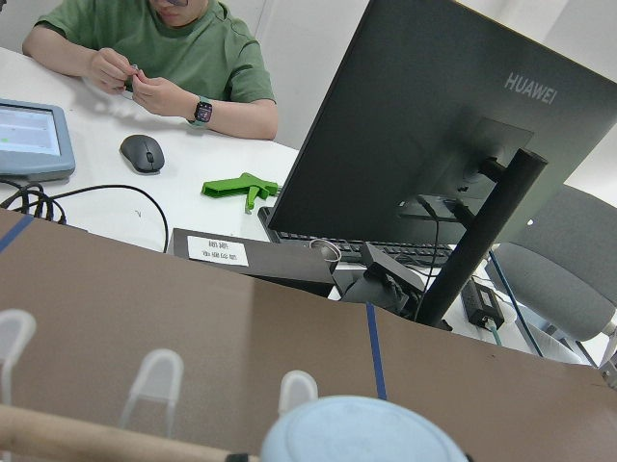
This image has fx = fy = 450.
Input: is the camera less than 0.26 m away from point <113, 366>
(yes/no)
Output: No.
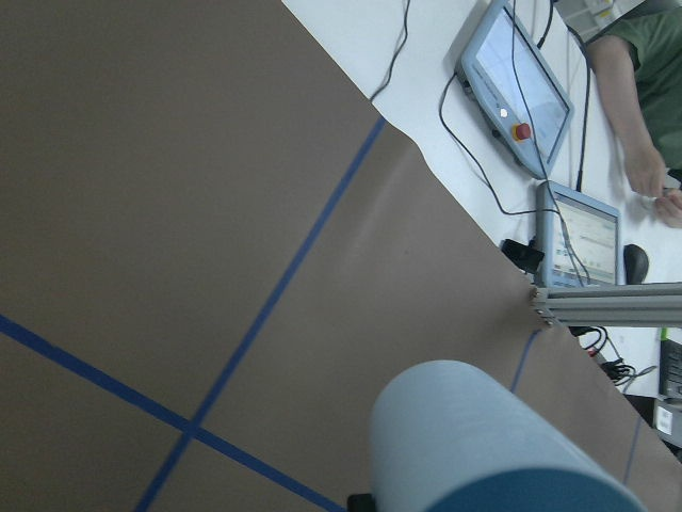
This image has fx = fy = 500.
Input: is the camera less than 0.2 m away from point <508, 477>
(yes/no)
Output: Yes.
